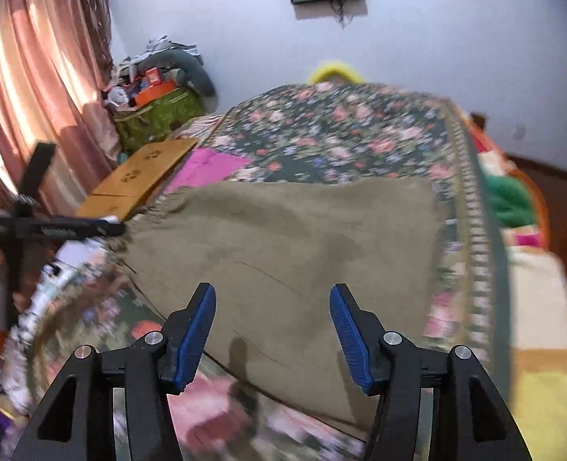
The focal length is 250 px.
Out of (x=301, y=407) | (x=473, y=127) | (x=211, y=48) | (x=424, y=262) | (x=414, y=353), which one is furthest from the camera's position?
(x=211, y=48)

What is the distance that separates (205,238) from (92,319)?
15.4cm

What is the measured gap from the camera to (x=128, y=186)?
706 mm

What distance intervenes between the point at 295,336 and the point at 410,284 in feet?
0.43

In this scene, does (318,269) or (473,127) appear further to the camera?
(473,127)

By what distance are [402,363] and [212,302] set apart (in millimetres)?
85

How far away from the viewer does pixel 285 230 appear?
26.2 cm

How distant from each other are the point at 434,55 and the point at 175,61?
160.5cm

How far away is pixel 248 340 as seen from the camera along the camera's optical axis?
168 mm

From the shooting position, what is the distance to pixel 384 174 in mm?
419

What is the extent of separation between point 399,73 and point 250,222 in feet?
4.67

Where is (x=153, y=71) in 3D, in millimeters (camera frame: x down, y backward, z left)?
(-1041, -1240, 834)

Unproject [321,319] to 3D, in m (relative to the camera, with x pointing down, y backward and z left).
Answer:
(0.067, -0.181, -0.029)

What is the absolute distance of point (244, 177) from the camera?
41.5 centimetres

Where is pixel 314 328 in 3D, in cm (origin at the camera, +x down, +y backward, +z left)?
(7.2, -17.5, -2.3)

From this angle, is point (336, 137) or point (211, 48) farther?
point (211, 48)

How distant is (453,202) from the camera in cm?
30.3

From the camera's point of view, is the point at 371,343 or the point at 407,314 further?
the point at 407,314

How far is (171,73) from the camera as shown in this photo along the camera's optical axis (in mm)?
1330

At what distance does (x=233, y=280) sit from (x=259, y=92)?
163.4cm

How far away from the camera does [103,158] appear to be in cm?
142.7

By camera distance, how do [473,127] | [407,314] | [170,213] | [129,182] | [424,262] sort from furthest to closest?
[129,182] > [473,127] > [170,213] > [424,262] > [407,314]

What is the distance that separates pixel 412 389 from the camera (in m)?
0.05
